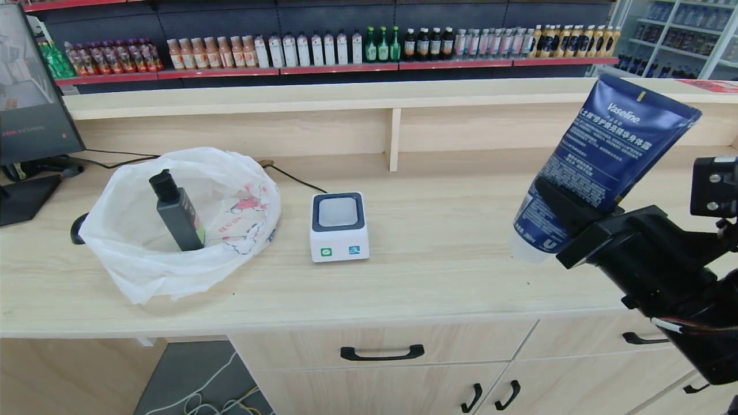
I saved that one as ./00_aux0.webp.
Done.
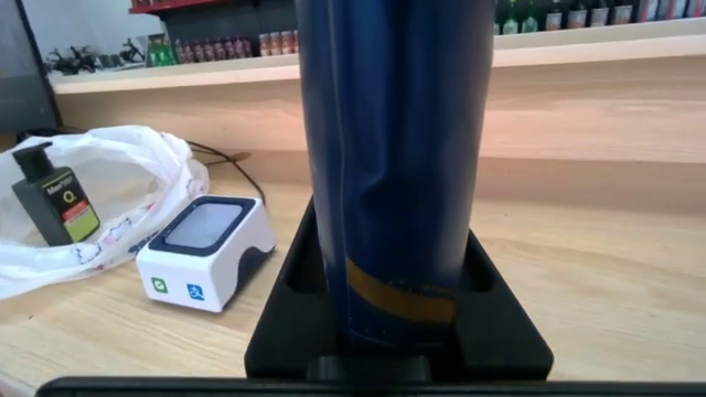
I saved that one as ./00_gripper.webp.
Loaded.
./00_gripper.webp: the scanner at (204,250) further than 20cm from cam yep
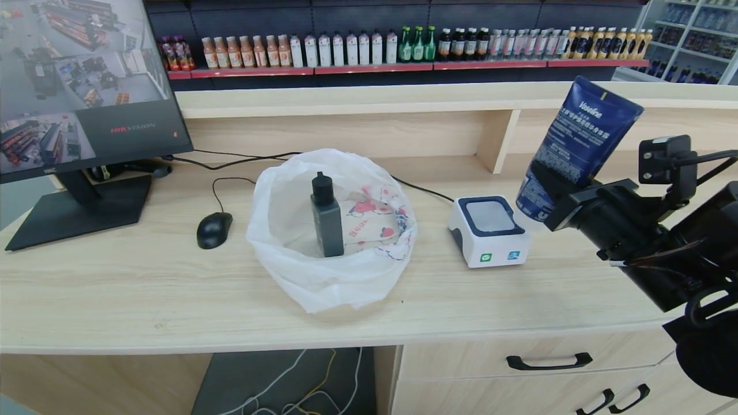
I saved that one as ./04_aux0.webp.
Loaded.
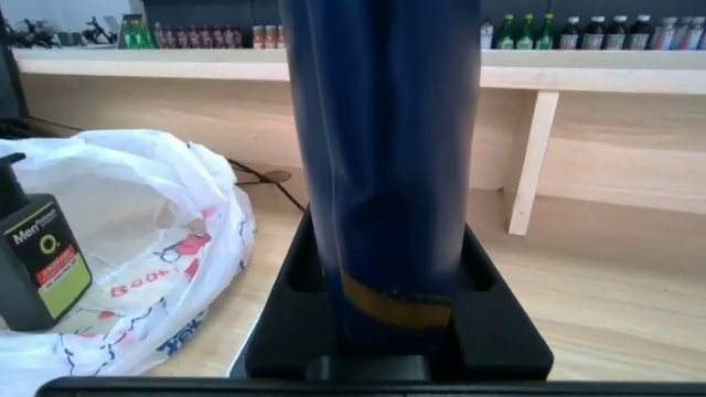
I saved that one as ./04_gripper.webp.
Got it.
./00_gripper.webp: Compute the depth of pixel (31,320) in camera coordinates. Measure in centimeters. 37.7cm
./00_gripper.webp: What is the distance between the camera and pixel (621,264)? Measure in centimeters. 32.9cm
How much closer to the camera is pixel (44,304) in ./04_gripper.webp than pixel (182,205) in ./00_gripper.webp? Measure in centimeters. 20.4cm
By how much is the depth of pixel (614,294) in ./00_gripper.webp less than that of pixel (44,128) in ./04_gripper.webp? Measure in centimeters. 38.1cm
